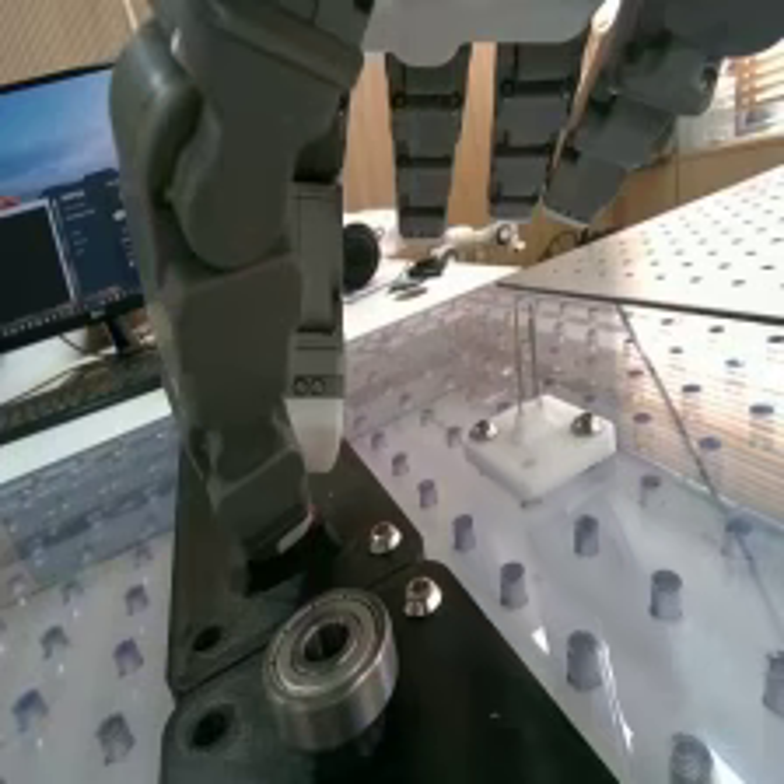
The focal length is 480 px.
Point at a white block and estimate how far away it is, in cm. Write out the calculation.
Pixel: (544, 449)
Edge pixels: (489, 473), (592, 413)
Span in pixels = √((592 − 489)² + (473 − 413)²) = 119 px
Real span ≈ 3.8 cm
Distance = focal length × real span ÷ span in pixels = 480 × 3.8 ÷ 119 = 15.3 cm
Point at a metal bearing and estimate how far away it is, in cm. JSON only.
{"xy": [334, 666], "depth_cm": 8.1}
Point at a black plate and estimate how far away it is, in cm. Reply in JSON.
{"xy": [470, 701], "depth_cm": 8.8}
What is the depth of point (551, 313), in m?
0.300
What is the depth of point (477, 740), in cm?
8.1
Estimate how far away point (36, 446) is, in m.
0.629
